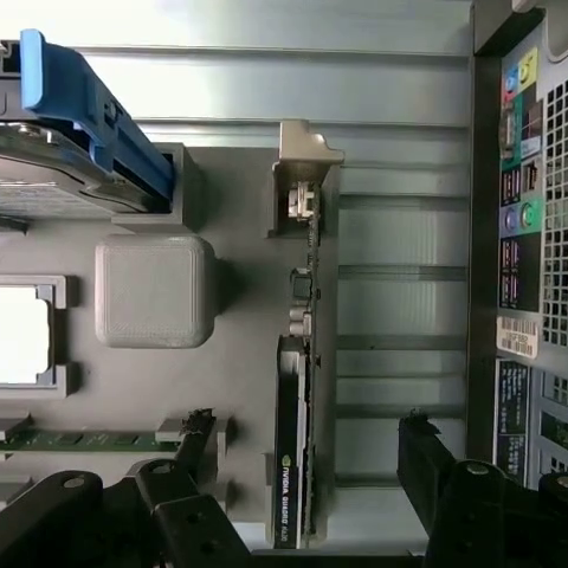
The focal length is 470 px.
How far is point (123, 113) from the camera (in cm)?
14.3
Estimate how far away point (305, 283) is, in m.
0.19
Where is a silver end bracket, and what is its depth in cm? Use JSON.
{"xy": [308, 166], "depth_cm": 14.3}
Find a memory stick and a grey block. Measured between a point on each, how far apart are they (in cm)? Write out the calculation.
Memory stick: pixel (59, 439), depth: about 23.9 cm
Grey block: pixel (156, 290), depth: about 11.5 cm
Offset in the image plane: about 11.4 cm
Depth offset = 23.9 - 11.5 = 12.4 cm
Total distance = sqrt(offset in the image plane^2 + depth offset^2) = sqrt(11.4^2 + 12.4^2) = 16.8 cm
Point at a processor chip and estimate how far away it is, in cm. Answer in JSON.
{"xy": [11, 339], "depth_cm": 23.8}
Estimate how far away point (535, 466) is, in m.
0.24
